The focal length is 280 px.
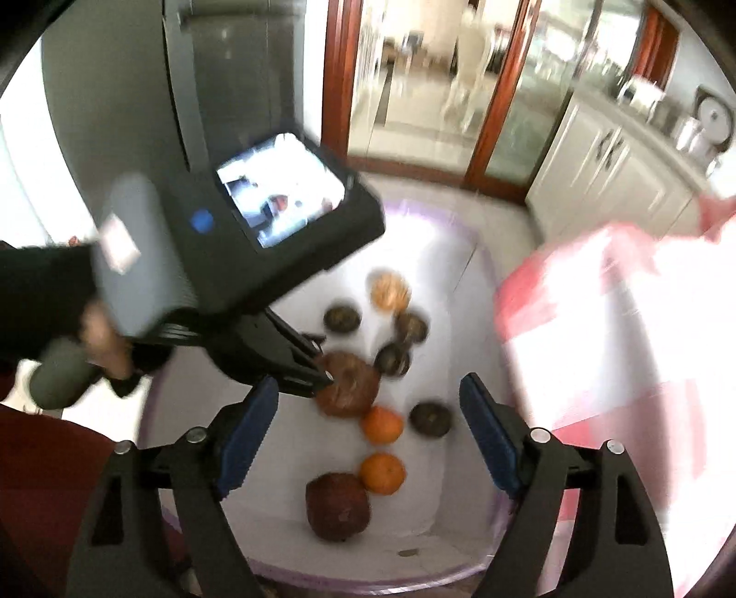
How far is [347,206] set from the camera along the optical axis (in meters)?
0.108

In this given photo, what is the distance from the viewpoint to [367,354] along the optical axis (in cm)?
31.4

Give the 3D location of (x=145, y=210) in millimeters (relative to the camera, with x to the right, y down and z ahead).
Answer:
(-86, -36, 79)

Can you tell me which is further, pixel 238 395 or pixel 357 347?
pixel 357 347

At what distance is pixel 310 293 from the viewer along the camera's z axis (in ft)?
1.155

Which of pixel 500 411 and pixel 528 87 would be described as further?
pixel 528 87

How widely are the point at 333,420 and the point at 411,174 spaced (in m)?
1.358

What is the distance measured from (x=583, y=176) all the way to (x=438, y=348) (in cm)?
101.0

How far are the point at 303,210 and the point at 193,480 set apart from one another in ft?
0.319

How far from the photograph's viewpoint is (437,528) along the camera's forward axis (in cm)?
20.5

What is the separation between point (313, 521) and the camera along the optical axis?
0.186 metres

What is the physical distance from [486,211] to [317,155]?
133.3 cm

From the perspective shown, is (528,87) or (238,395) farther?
(528,87)

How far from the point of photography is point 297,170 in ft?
0.366

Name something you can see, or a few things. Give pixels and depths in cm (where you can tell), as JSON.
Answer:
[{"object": "grey appliance", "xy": [138, 92]}, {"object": "dark red fruit", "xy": [338, 506], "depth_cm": 19.1}]

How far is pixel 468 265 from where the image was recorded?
11.92 inches

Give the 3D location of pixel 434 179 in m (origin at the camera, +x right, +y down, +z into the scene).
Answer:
(0.338, -0.653, 1.347)

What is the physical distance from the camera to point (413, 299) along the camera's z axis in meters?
0.360
